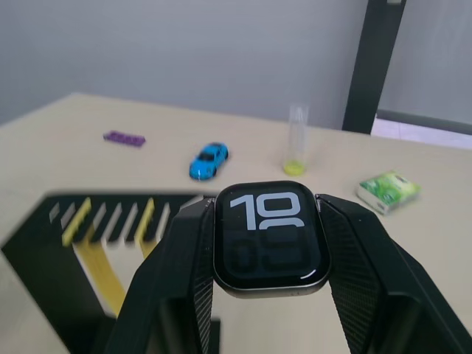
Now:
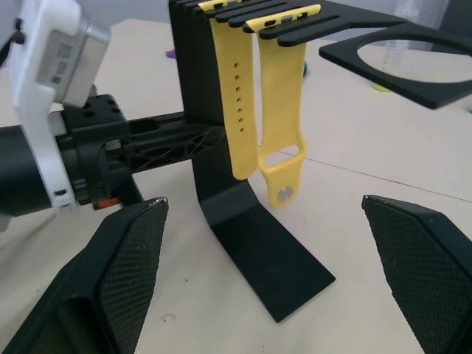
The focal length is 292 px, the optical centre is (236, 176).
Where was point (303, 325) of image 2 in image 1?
out of view
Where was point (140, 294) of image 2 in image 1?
on the gripper
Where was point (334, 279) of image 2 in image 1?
out of view
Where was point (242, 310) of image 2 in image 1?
out of view
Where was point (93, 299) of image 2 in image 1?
on the gripper
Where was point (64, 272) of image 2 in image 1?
on the gripper
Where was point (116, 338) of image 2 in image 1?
on the gripper
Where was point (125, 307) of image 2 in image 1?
on the gripper
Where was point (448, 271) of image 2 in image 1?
on the gripper
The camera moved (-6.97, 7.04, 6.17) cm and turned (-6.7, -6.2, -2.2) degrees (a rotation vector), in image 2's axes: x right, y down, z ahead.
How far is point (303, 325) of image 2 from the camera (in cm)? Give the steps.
Match in image 1: out of view, so can't triangulate
Depth by eye ≈ 19.0 cm
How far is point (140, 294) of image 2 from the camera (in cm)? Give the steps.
Match in image 1: it moves with the camera, so can't triangulate
Depth by eye ≈ 7.7 cm
